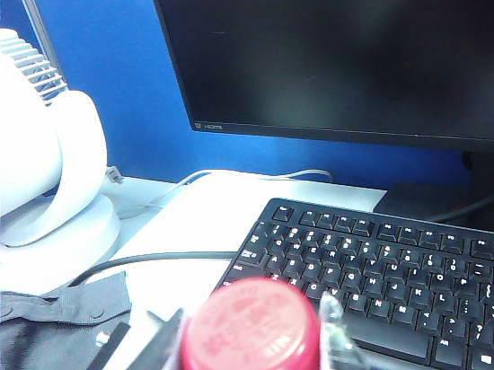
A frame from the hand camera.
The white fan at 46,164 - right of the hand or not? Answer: No.
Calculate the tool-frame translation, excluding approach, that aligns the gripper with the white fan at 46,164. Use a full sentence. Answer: The alignment correction needed for the white fan at 46,164 in gripper coordinates is 27.1 cm to the left and 16.7 cm down.
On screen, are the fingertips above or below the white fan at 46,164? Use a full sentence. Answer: In the image, the fingertips are below the white fan at 46,164.
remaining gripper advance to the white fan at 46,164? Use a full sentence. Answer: The fingertips would draw level with the white fan at 46,164 after a forward move of 31.3 cm.
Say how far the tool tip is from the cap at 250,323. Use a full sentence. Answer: The gap between the jaw tips and the cap at 250,323 is about 0.3 cm.
